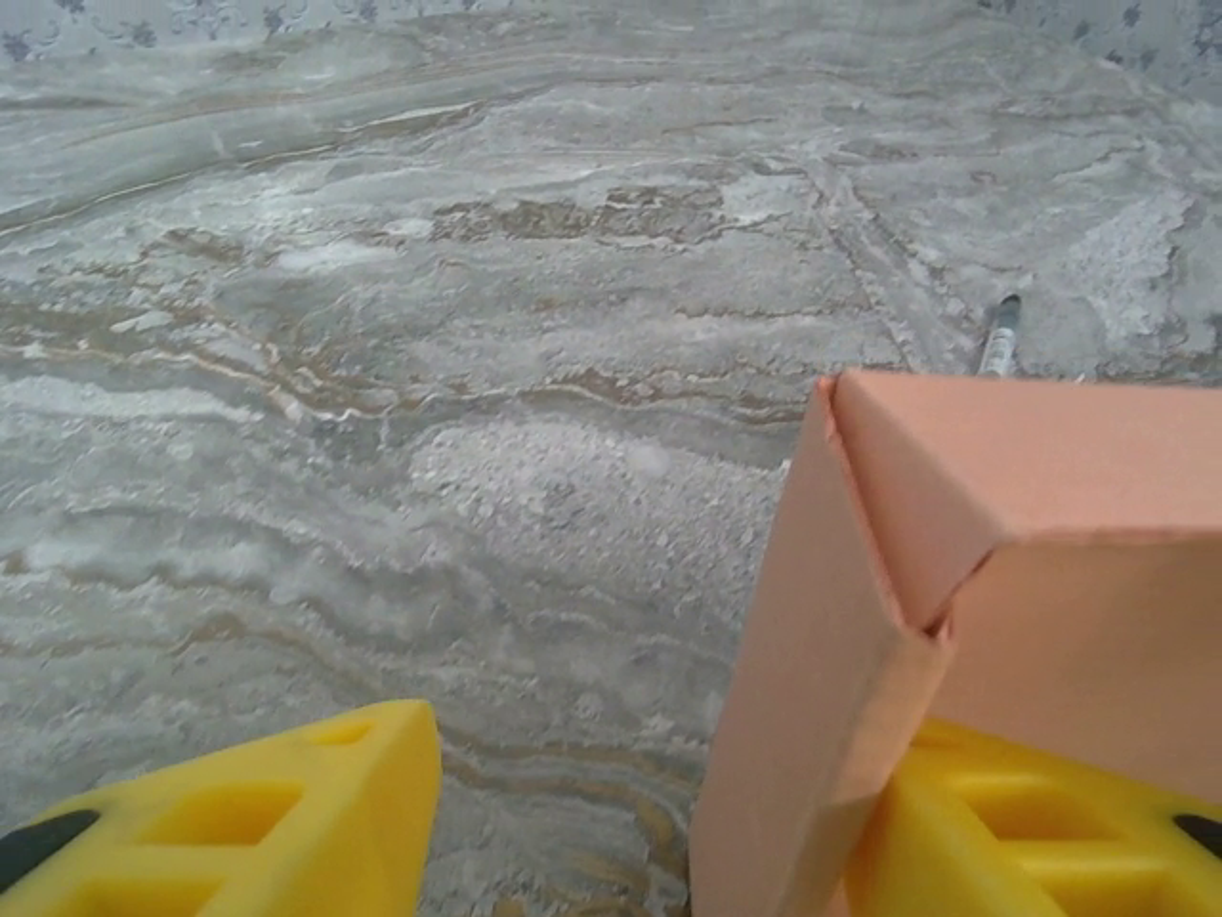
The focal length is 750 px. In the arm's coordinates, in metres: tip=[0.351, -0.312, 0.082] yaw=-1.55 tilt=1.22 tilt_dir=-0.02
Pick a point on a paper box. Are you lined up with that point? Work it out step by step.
Paper box: pixel (1024, 530)
Spot straight below the gripper: (590, 885)
Error right in the image ~ 0.024 m
Error up in the image ~ -0.003 m
Image right, in the arm's axes = (cos(yaw), sin(yaw)) = (cos(-1.55), sin(-1.55)) = (0.021, -1.000)
Image up, in the arm's axes = (-sin(yaw), cos(yaw)) = (1.000, 0.021)
Move = error right * image right + error up * image up = 0.024 * (0.021, -1.000) + (-0.003) * (1.000, 0.021) = (-0.002, -0.024) m
Goal = tip + move = (0.351, -0.312) + (-0.002, -0.024) = (0.349, -0.336) m
Distance to move = sqrt((-0.002)**2 + (-0.024)**2) = 0.024 m
Lined up (within 0.02 m)? 0.024 >= 0.02, so no
